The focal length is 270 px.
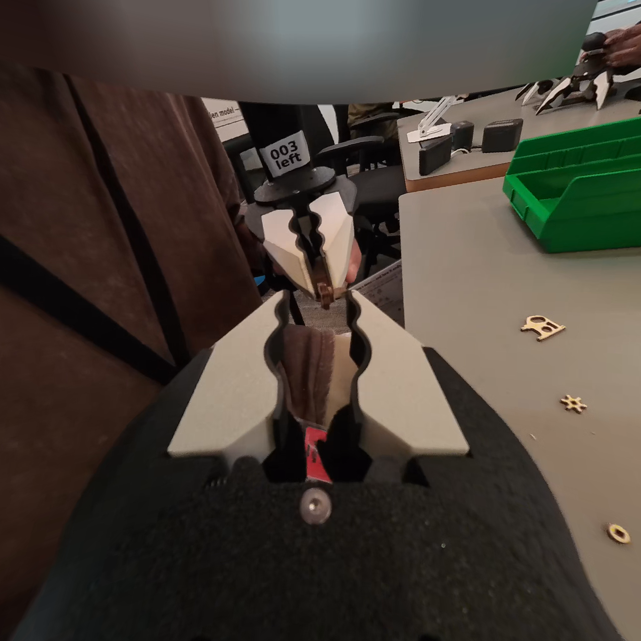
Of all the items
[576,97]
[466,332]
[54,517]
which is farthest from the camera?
[576,97]

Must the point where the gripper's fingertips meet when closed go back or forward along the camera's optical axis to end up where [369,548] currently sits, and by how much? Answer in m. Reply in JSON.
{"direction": "back", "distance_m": 0.108}

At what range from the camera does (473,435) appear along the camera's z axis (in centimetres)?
6.6

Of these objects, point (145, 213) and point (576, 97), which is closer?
point (145, 213)

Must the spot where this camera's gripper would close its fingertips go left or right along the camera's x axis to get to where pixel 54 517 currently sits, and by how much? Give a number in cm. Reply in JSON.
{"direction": "left", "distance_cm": 13.0}

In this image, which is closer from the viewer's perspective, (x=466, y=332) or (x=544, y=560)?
(x=544, y=560)

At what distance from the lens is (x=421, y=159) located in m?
0.660

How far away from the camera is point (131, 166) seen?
0.182 meters

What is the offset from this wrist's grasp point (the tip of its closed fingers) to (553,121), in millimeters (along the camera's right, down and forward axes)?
(683, -568, 636)

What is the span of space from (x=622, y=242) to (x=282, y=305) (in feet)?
1.536

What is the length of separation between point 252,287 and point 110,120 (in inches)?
6.49

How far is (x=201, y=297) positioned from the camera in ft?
0.782

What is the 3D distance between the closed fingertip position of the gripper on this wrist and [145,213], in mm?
142

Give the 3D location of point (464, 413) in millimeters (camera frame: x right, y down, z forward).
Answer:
(38, 25, 71)

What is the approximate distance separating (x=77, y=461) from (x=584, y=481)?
318 mm

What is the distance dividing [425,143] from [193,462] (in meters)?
1.170

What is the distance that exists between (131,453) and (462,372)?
10.99 inches

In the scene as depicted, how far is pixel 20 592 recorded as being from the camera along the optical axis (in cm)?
13.2

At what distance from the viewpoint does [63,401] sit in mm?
143

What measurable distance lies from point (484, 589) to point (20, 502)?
0.600ft

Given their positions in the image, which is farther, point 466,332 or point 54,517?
point 466,332

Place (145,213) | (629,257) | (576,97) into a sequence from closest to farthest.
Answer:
(145,213) → (629,257) → (576,97)

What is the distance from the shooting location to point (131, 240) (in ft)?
0.586

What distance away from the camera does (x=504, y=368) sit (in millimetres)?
263

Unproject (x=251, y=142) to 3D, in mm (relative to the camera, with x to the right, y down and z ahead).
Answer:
(-134, -346, 522)

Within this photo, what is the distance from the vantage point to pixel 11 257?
0.125 metres

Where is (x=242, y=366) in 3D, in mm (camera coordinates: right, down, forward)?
(-25, 15, 86)
